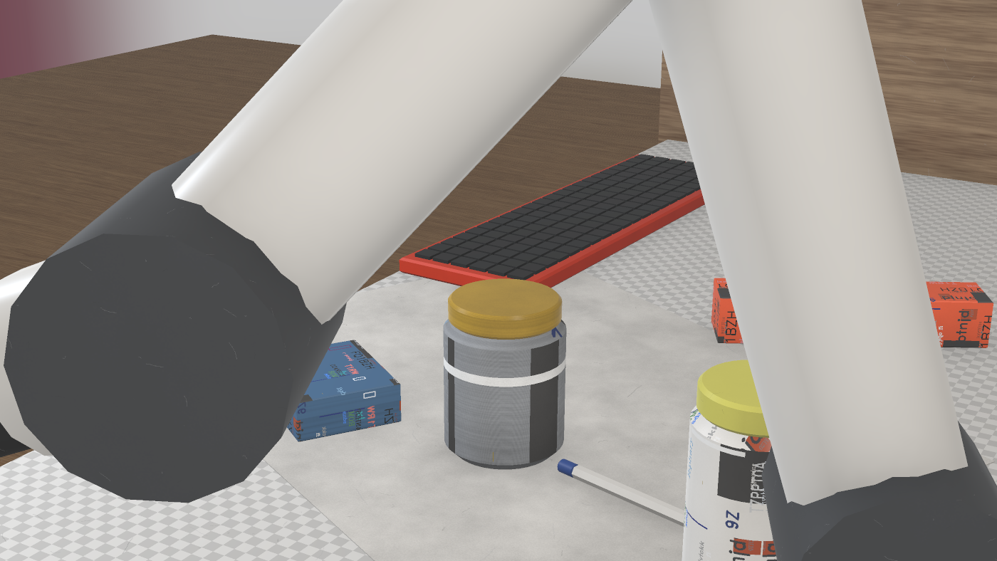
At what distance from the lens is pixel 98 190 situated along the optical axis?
4358mm

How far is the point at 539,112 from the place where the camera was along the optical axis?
5.434 metres

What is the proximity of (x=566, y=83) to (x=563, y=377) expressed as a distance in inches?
204.32

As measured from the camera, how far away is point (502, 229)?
1256 millimetres

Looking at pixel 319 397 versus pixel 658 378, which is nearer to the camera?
pixel 319 397

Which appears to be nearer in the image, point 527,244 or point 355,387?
point 355,387

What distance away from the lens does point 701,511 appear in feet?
2.162

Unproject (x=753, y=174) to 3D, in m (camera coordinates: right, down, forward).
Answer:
(0.089, -0.037, 0.483)

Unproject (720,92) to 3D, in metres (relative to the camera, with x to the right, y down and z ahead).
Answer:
(0.076, -0.065, 0.477)

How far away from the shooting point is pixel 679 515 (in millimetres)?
785

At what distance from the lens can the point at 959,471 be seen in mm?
526

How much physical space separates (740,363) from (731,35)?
24.7 centimetres

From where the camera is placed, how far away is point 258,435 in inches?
17.46

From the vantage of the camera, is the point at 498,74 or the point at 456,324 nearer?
the point at 498,74

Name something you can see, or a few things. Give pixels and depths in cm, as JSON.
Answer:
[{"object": "keyboard", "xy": [566, 226], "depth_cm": 126.7}, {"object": "box", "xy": [347, 395], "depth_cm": 89.0}]

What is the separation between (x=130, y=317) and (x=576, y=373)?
58.7 centimetres

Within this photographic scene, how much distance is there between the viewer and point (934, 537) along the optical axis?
50.3cm

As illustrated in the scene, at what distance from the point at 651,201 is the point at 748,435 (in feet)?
2.384
